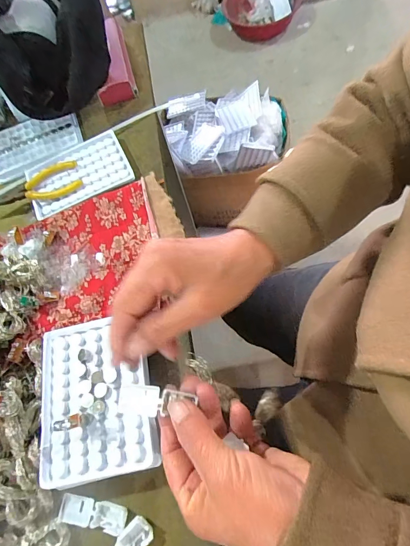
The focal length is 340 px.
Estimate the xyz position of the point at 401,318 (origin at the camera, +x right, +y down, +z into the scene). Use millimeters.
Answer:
(116, 27, 201)

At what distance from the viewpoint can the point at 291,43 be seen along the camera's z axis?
1.568 metres

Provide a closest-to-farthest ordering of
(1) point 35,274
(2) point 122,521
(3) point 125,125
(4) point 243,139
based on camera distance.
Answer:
(2) point 122,521
(1) point 35,274
(3) point 125,125
(4) point 243,139

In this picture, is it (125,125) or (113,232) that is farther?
(125,125)

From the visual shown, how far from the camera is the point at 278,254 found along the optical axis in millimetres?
257

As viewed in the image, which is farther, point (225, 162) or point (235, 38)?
point (235, 38)

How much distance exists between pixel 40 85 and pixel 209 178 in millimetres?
557

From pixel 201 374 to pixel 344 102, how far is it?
25.9 centimetres

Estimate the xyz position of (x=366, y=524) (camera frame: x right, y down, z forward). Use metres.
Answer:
(0.090, 0.140, 0.189)

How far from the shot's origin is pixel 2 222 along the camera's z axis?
44.3 centimetres

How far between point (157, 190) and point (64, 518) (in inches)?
12.72

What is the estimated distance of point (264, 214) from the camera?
10.23 inches

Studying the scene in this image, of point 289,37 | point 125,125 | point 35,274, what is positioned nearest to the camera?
point 35,274

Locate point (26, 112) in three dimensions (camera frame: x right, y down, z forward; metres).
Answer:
(-0.234, -0.211, 0.447)

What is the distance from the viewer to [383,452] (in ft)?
1.017

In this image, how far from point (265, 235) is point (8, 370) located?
0.265 meters

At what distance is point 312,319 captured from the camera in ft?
1.368

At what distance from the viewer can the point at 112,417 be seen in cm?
28.2

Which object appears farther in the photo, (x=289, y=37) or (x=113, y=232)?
(x=289, y=37)

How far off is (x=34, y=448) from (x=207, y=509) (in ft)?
0.516

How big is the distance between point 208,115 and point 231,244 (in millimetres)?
881

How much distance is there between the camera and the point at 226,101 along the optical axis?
1.013 meters

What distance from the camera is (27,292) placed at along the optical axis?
0.355 metres
